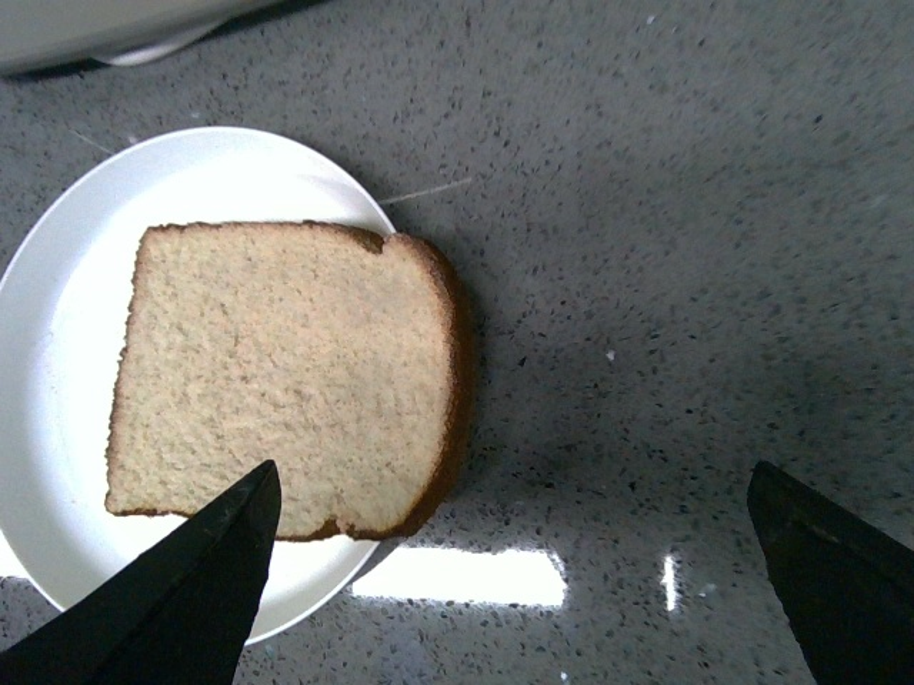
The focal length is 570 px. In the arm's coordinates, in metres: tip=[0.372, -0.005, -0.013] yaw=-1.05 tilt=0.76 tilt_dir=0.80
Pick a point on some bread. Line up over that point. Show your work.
Bread: pixel (306, 346)
Spot straight below the gripper: (548, 471)
Offset right in the image ≈ -0.074 m
Offset up in the image ≈ 0.038 m
Image right, in the arm's axes = (cos(yaw), sin(yaw)) = (cos(-1.05), sin(-1.05)) = (0.498, -0.867)
Image up, in the arm's axes = (-sin(yaw), cos(yaw)) = (0.867, 0.498)
Move = offset right * image right + offset up * image up = -0.074 * (0.498, -0.867) + 0.038 * (0.867, 0.498) = (-0.004, 0.083) m
Goal = tip + move = (0.372, -0.005) + (-0.004, 0.083) = (0.368, 0.078) m
Length of the move = sqrt((-0.004)^2 + 0.083^2) = 0.083 m
Already lined up (within 0.02 m)? 0.083 >= 0.02, so no
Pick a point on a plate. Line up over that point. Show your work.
Plate: pixel (64, 286)
Spot straight below the gripper: (548, 471)
Offset right in the image ≈ -0.193 m
Offset up in the image ≈ 0.070 m
Image right, in the arm's axes = (cos(yaw), sin(yaw)) = (cos(-1.05), sin(-1.05)) = (0.498, -0.867)
Image up, in the arm's axes = (-sin(yaw), cos(yaw)) = (0.867, 0.498)
Move = offset right * image right + offset up * image up = -0.193 * (0.498, -0.867) + 0.070 * (0.867, 0.498) = (-0.035, 0.202) m
Goal = tip + move = (0.372, -0.005) + (-0.035, 0.202) = (0.337, 0.197) m
Length of the move = sqrt((-0.035)^2 + 0.202^2) = 0.205 m
Already lined up (within 0.02 m)? 0.205 >= 0.02, so no
